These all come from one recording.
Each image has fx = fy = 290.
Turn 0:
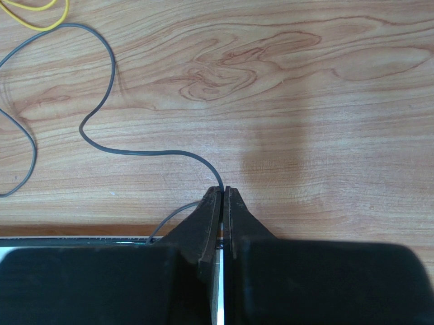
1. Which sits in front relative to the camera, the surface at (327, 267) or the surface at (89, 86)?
the surface at (327, 267)
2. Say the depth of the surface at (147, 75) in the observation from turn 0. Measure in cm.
approximately 17.7 cm
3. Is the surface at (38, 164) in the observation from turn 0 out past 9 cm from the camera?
yes
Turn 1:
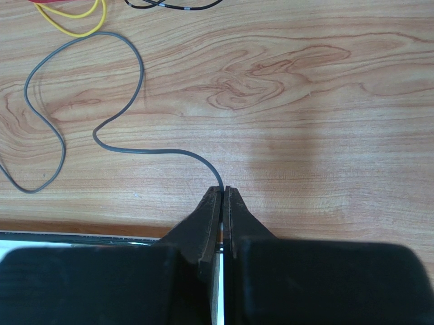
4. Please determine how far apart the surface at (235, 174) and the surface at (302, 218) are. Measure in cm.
approximately 4.9 cm
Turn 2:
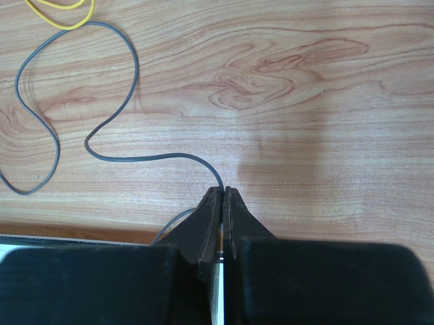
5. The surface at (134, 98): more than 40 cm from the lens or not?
no
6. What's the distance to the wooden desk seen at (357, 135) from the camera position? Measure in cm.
approximately 14.5 cm
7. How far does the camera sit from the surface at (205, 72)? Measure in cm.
approximately 16.2 cm
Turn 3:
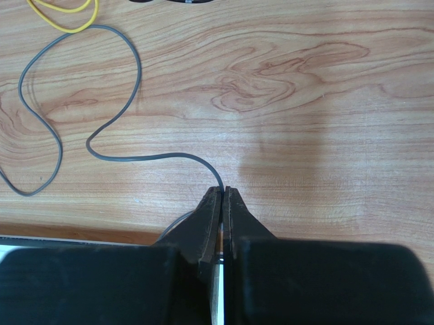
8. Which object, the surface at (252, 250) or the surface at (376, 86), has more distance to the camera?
the surface at (376, 86)
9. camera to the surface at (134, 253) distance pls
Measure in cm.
approximately 3.3 cm
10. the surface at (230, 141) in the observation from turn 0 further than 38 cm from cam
no
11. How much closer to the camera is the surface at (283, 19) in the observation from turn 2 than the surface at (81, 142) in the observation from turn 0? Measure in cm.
5.8 cm
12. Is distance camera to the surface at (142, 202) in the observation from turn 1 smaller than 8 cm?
no
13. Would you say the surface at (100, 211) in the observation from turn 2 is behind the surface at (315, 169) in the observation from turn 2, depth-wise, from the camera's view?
yes
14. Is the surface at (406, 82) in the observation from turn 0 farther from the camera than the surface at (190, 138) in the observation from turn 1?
no
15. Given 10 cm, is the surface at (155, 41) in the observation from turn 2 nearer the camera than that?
no
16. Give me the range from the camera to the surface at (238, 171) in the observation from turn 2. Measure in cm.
approximately 17.0 cm
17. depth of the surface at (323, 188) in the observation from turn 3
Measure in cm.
approximately 15.8 cm
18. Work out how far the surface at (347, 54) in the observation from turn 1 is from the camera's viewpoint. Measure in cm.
approximately 15.1 cm
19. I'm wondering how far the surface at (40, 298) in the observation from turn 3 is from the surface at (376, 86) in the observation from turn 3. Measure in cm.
approximately 15.3 cm
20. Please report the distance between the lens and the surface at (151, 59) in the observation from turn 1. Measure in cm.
approximately 18.5 cm
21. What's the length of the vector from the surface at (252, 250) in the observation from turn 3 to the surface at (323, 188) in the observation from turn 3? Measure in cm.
approximately 13.6 cm
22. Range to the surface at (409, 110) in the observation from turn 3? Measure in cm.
approximately 13.6 cm
